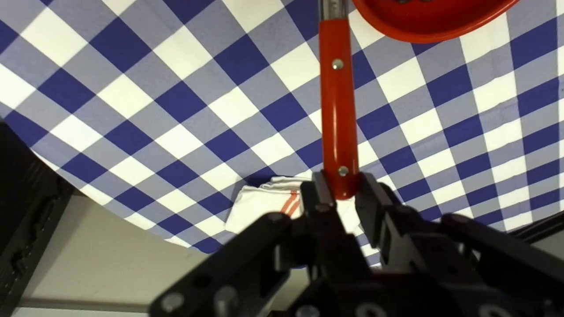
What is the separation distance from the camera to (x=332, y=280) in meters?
0.086

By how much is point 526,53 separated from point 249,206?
372 millimetres

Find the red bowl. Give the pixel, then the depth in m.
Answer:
[427, 32], 0.271 m

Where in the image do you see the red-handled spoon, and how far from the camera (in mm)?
(338,101), 159 mm

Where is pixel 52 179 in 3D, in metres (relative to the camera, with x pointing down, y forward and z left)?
(0.069, 1.055, 0.746)

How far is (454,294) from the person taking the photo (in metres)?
0.078

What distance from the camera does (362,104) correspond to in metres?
0.378

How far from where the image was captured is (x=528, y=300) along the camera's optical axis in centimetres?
9.9

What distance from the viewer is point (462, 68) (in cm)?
35.3

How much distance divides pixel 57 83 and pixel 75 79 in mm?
20

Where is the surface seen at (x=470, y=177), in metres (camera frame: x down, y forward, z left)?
(0.029, 0.482, -0.281)

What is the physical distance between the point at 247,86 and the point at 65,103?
199mm

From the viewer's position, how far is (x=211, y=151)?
413 mm

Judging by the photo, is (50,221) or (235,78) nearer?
(235,78)

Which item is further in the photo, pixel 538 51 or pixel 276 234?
pixel 538 51

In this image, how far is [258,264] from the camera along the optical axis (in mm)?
98

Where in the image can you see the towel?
[257,208]

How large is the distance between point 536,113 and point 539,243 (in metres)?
0.654

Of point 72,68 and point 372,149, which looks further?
point 372,149

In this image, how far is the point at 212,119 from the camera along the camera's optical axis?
379mm
